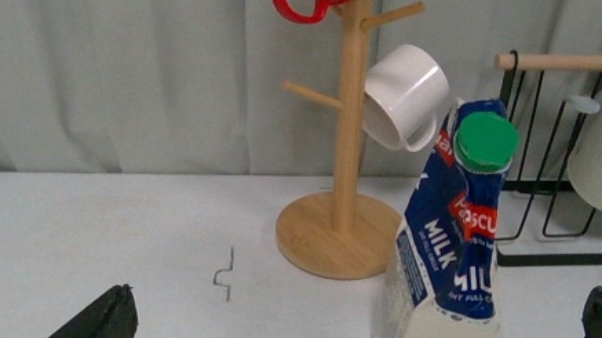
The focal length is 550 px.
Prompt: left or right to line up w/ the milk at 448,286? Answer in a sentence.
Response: Pretty sure it's right.

